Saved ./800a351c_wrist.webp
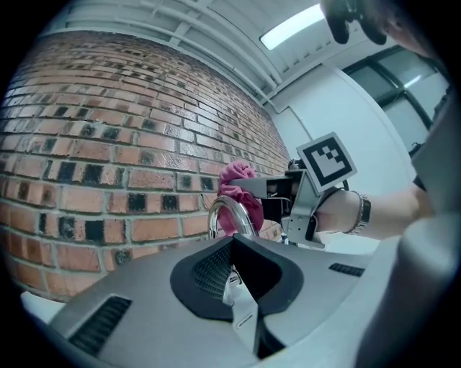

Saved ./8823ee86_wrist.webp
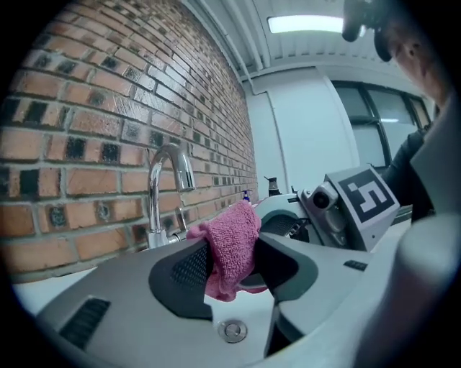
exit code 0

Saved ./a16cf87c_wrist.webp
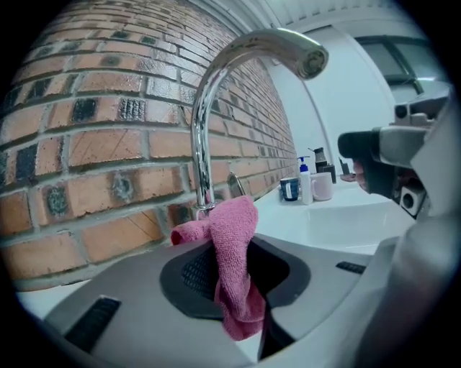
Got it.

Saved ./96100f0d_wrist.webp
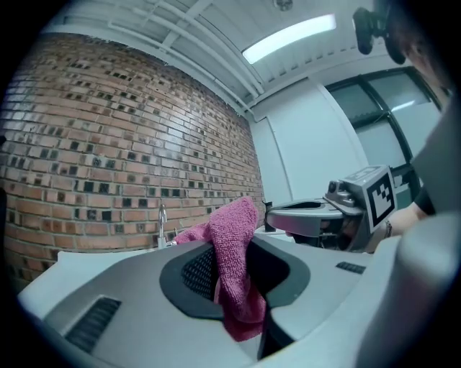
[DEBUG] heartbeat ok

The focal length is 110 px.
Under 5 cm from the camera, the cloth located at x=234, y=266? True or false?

false

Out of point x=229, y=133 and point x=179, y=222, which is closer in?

point x=179, y=222

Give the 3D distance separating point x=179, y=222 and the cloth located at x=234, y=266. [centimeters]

60.9 cm

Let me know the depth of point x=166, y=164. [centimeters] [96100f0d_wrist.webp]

59.9 cm

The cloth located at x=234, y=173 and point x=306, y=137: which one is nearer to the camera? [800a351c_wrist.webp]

the cloth located at x=234, y=173

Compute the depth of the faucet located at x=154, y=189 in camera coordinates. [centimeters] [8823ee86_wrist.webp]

18.6 cm

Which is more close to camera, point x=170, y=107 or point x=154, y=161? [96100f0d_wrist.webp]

point x=154, y=161

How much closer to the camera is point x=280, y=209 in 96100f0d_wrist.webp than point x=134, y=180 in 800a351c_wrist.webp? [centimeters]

6.5 cm

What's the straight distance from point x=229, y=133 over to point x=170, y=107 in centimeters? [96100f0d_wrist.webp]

73.6 cm

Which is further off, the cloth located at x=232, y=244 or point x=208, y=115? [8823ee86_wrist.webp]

point x=208, y=115

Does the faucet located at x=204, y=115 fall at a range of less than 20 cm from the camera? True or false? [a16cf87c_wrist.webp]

true

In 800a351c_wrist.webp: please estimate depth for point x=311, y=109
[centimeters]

119.2 cm

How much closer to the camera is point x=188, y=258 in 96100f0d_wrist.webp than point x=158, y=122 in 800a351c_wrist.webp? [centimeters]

23.3 cm

